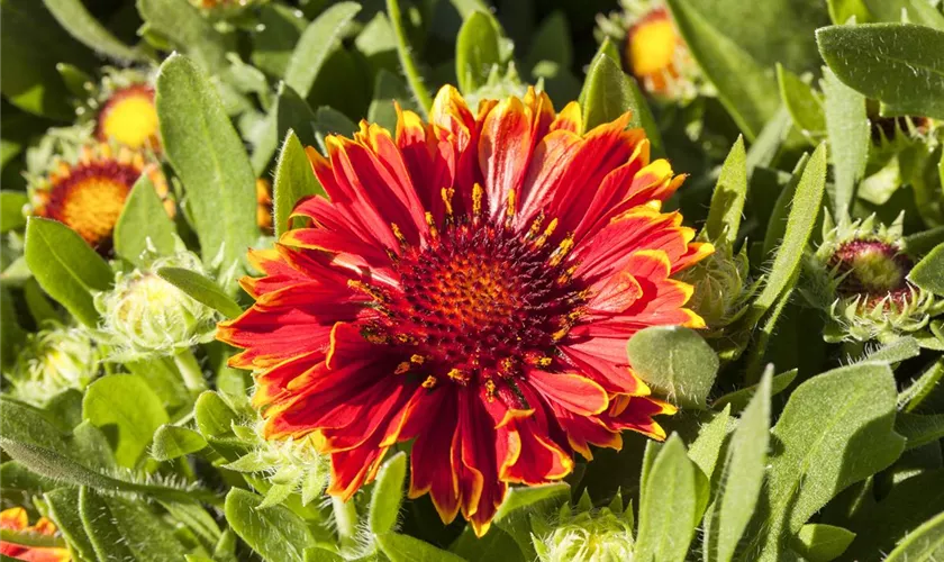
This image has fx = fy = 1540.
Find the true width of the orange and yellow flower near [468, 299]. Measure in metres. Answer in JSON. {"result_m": 0.069}
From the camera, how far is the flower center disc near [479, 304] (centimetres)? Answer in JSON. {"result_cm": 23.5}
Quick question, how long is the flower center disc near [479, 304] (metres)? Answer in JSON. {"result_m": 0.032}
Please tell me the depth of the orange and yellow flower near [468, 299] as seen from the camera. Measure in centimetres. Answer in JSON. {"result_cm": 23.5}
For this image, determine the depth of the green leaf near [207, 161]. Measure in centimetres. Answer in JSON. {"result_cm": 25.5}
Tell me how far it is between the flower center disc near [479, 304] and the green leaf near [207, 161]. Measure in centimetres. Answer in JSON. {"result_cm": 5.5}
